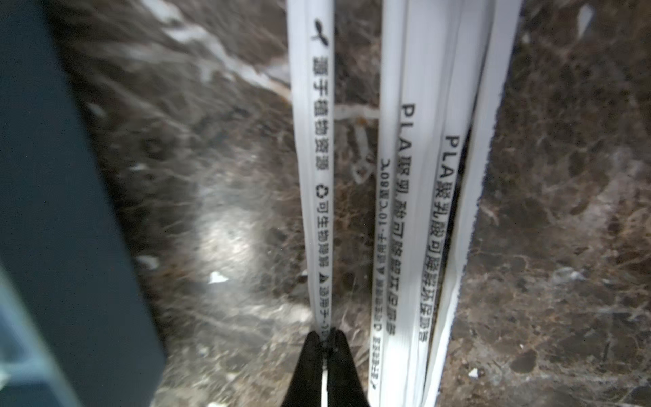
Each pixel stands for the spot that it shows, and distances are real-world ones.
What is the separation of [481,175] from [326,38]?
0.073 m

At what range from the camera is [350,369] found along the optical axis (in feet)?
0.240

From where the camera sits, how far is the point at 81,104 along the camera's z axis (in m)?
0.076

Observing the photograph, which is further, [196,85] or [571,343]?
[571,343]

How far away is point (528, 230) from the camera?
10.4 centimetres

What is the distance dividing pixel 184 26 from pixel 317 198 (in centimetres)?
6.6

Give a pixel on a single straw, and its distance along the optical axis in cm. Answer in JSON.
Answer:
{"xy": [313, 140], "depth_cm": 8.0}

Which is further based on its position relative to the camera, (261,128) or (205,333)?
(205,333)

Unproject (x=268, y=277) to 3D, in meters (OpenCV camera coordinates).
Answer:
(-0.024, 0.029, 0.102)

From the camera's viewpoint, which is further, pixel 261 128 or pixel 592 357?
pixel 592 357

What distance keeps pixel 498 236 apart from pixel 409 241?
4.6 centimetres

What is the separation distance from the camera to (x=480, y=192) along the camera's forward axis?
0.096 m

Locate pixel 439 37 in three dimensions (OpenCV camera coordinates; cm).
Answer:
(3.7, -5.0, 7.2)

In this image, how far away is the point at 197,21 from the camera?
71 mm

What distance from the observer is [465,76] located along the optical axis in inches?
3.00

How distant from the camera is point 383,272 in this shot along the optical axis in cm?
10.0

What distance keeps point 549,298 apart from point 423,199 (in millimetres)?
96

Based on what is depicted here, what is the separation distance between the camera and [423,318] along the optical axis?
0.106 m
